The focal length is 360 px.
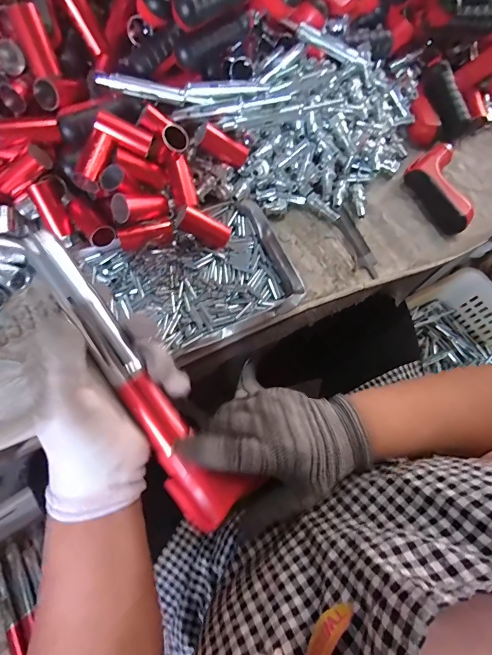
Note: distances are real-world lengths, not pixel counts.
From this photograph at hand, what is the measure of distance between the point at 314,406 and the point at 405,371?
318 mm

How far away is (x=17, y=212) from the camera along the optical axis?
16.64 inches

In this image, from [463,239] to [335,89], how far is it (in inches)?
10.82

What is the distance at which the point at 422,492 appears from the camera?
24.5 centimetres

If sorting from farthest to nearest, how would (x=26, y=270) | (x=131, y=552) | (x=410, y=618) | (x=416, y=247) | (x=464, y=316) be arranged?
1. (x=464, y=316)
2. (x=416, y=247)
3. (x=26, y=270)
4. (x=131, y=552)
5. (x=410, y=618)

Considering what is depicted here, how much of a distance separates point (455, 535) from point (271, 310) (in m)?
0.255

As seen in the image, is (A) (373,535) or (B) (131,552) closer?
(A) (373,535)

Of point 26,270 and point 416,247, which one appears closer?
point 26,270

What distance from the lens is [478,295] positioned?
0.849 m

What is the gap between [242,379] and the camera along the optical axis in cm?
93.1

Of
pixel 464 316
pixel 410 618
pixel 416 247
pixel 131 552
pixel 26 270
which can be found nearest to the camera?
pixel 410 618

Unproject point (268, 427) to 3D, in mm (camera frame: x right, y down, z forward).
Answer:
(17, 75, 268)

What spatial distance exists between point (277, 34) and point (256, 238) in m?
0.303

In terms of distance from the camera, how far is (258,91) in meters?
0.435

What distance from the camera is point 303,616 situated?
21.8 cm

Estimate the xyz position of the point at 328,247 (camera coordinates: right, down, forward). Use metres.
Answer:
(0.109, -0.106, 0.470)

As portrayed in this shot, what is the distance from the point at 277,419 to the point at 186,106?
0.395m

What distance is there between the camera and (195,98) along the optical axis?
1.428 feet

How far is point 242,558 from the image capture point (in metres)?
0.316

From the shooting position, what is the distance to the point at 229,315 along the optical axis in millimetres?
412

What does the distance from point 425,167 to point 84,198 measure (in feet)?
1.465

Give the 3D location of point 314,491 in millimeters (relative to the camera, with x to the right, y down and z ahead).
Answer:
(52, 125, 271)

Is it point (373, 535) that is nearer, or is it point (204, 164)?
point (373, 535)
